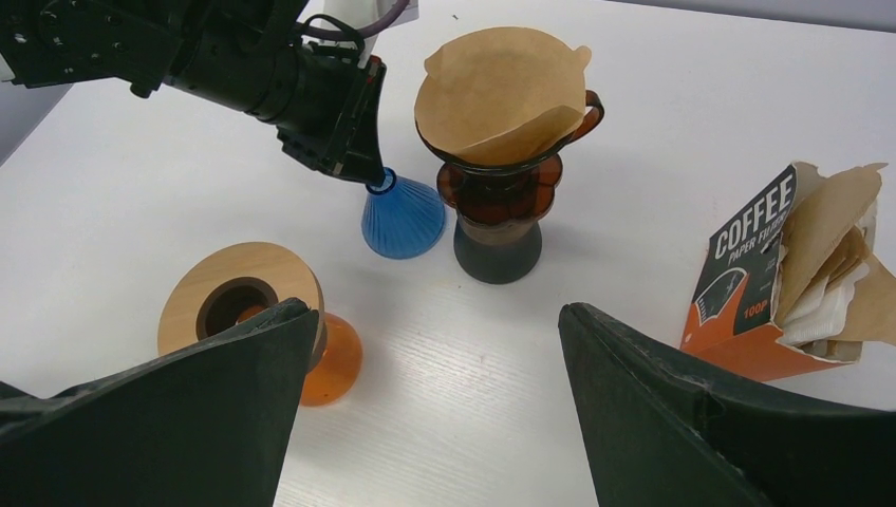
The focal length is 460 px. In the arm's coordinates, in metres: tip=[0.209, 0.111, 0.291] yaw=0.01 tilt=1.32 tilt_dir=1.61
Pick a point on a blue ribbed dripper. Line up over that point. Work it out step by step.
Blue ribbed dripper: pixel (402, 222)
Where the gripper would land: (486, 410)
Error right in the picture ≈ -0.077 m
Error up in the picture ≈ 0.181 m
Picture right, in the arm's axes = (cos(yaw), sin(yaw)) = (cos(0.01), sin(0.01)) = (1.000, 0.010)
Picture up, in the arm's axes = (-sin(yaw), cos(yaw)) = (-0.010, 1.000)
Move = error right × picture right + error up × picture up = -0.077 × (1.000, 0.010) + 0.181 × (-0.010, 1.000) = (-0.079, 0.180) m
New position = tip + move = (0.209, 0.111) + (-0.079, 0.180) = (0.130, 0.291) m
Length of the move = √((-0.079)² + 0.180²) = 0.197 m
Lined up already (within 0.02 m)? 0.197 ≥ 0.02, so no
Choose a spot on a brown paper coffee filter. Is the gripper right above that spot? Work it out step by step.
Brown paper coffee filter: pixel (497, 89)
Where the gripper would land: (486, 410)
Error right in the picture ≈ 0.026 m
Error up in the picture ≈ 0.194 m
Picture right, in the arm's axes = (cos(yaw), sin(yaw)) = (cos(0.01), sin(0.01)) = (1.000, 0.010)
Picture up, in the arm's axes = (-sin(yaw), cos(yaw)) = (-0.010, 1.000)
Move = error right × picture right + error up × picture up = 0.026 × (1.000, 0.010) + 0.194 × (-0.010, 1.000) = (0.024, 0.194) m
New position = tip + move = (0.209, 0.111) + (0.024, 0.194) = (0.233, 0.305) m
Length of the move = √(0.024² + 0.194²) = 0.195 m
Lined up (within 0.02 m)? 0.195 ≥ 0.02, so no
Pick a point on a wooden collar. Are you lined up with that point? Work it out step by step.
Wooden collar: pixel (241, 301)
Where the gripper would land: (486, 410)
Error right in the picture ≈ -0.173 m
Error up in the picture ≈ 0.065 m
Picture right, in the arm's axes = (cos(yaw), sin(yaw)) = (cos(0.01), sin(0.01)) = (1.000, 0.010)
Picture up, in the arm's axes = (-sin(yaw), cos(yaw)) = (-0.010, 1.000)
Move = error right × picture right + error up × picture up = -0.173 × (1.000, 0.010) + 0.065 × (-0.010, 1.000) = (-0.174, 0.063) m
New position = tip + move = (0.209, 0.111) + (-0.174, 0.063) = (0.035, 0.174) m
Length of the move = √((-0.174)² + 0.063²) = 0.185 m
Lined up (within 0.02 m)? 0.185 ≥ 0.02, so no
